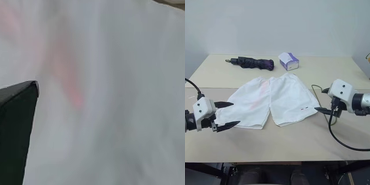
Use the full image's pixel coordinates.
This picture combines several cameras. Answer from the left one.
Order the surface at <48, 58> and the surface at <151, 96> by distance to the camera: which is closest?
The surface at <151, 96> is nearer.
I need to know if the surface at <8, 67> is closer than 500 mm to the camera. Reply YES or NO.
YES
What's the camera depth reading for the surface at <152, 137>, in millimeters? A rough figure will do.
Roughly 199 mm from the viewpoint.
the surface at <143, 1> or the surface at <107, 171> nearer to camera
the surface at <107, 171>
what depth is the surface at <63, 133> at
Report lengths in millimeters. A rough figure will do.
Somewhere near 220 mm.
What distance is there between the surface at <143, 1> and the surface at <107, 171>, in millimeters? A rough figure will do.
Close to 121 mm.
